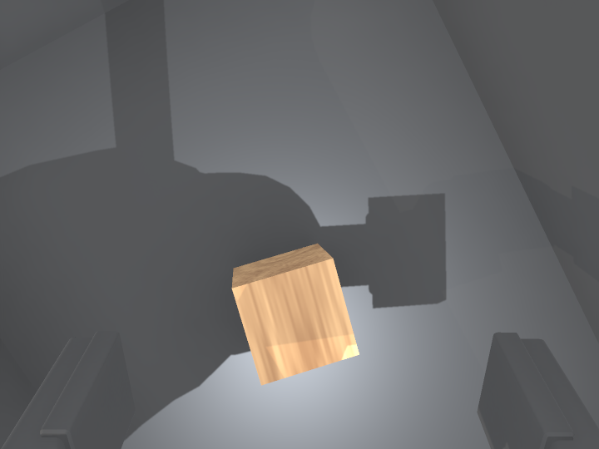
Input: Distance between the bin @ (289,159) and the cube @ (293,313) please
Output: 2.2 inches
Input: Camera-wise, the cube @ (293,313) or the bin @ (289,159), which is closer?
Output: the cube
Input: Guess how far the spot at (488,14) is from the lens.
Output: 6.0 inches
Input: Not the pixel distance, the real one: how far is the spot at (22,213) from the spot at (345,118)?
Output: 4.5 inches
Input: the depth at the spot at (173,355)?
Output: 7.2 inches
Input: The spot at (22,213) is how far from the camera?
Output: 6.7 inches
